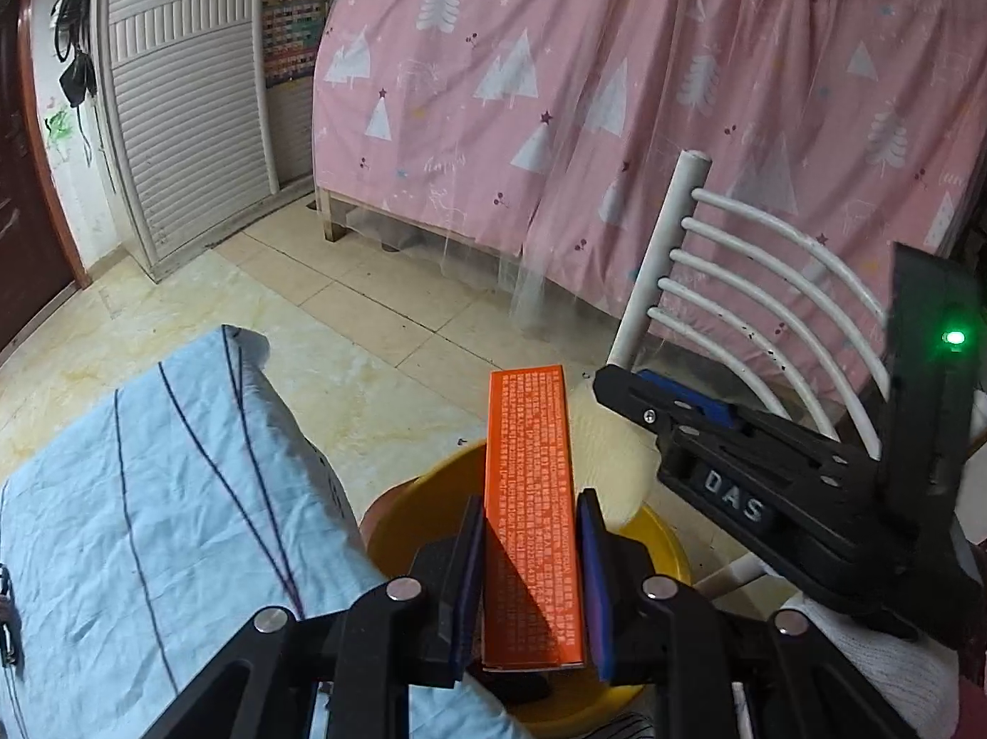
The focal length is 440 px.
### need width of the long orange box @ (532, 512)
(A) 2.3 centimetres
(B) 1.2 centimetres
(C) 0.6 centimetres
A

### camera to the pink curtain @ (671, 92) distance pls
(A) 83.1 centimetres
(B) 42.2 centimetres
A

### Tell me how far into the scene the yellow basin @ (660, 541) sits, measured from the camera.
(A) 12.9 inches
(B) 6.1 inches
A

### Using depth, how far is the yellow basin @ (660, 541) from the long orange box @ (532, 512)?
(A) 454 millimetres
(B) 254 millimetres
B

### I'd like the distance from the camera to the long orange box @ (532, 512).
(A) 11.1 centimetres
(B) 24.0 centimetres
A

